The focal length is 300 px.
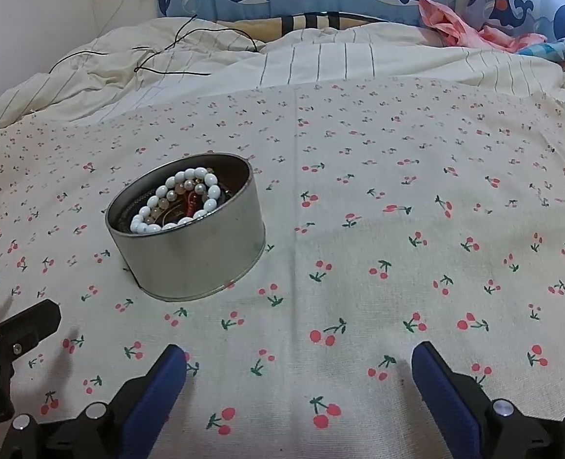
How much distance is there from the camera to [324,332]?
13.6 cm

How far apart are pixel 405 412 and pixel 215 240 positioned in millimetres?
123

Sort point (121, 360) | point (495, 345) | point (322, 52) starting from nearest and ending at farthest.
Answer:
point (495, 345) < point (121, 360) < point (322, 52)

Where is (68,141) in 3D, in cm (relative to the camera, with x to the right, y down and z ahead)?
(-42.0, -18.7, 46.3)

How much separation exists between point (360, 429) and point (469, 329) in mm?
76

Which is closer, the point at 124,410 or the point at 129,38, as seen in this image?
the point at 124,410

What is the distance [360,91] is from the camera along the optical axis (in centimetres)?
39.3

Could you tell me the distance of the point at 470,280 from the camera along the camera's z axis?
0.146 metres

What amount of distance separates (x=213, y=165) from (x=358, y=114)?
0.216 m

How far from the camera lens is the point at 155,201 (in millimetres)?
199

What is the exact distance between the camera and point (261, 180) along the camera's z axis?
24.8cm

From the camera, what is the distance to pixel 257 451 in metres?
0.094

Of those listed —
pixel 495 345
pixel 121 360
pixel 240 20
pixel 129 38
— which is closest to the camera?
pixel 495 345

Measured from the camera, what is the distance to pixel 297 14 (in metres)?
0.817

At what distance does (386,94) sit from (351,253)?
12.47 inches

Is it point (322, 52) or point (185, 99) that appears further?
point (322, 52)

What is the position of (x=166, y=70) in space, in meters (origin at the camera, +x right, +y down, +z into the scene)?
(-0.306, -0.425, 0.673)

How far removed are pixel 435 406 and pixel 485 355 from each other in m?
0.059

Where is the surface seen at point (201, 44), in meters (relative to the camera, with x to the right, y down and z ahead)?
(-0.258, -0.586, 0.787)

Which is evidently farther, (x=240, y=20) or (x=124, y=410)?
(x=240, y=20)

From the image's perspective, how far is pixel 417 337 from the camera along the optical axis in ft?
0.409

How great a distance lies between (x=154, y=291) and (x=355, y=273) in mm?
118

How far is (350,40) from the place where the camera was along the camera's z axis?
0.687 meters
